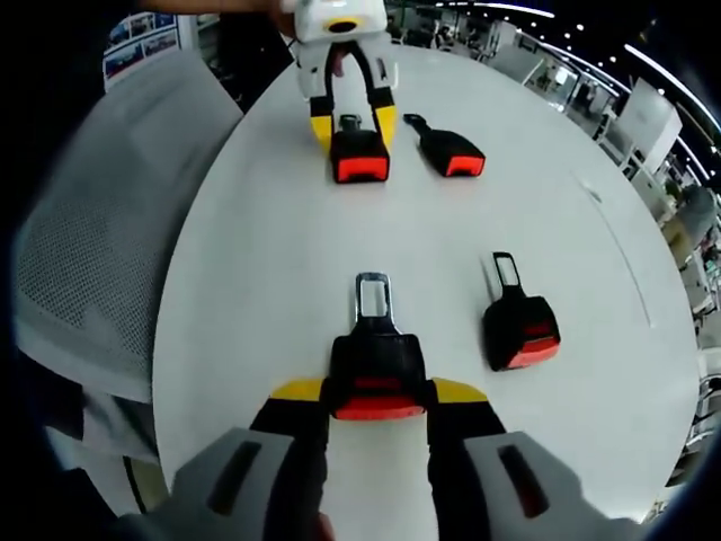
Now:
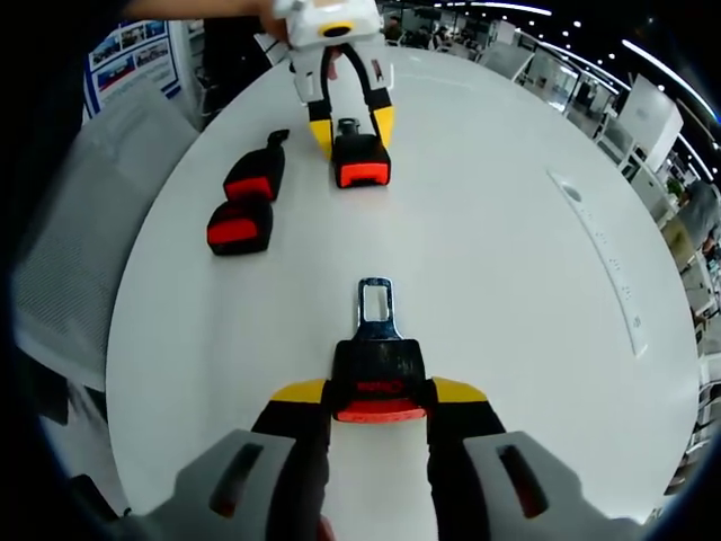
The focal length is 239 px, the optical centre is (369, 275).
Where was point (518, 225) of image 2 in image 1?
[565, 220]
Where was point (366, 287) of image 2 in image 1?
moved
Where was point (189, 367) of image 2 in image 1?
[316, 352]
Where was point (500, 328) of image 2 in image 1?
[571, 295]
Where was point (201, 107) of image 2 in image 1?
hidden
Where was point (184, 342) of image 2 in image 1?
[302, 322]
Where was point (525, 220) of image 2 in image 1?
[568, 216]
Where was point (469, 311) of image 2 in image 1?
[552, 282]
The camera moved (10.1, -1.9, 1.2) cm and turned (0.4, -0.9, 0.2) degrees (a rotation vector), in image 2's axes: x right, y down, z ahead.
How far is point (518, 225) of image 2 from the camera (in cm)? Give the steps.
In image 1: (565, 220)
Lens distortion: too large to triangulate
Depth ≈ 20.5 cm
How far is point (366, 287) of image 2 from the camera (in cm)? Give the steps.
In image 1: it moved, so can't triangulate
Depth ≈ 16.4 cm
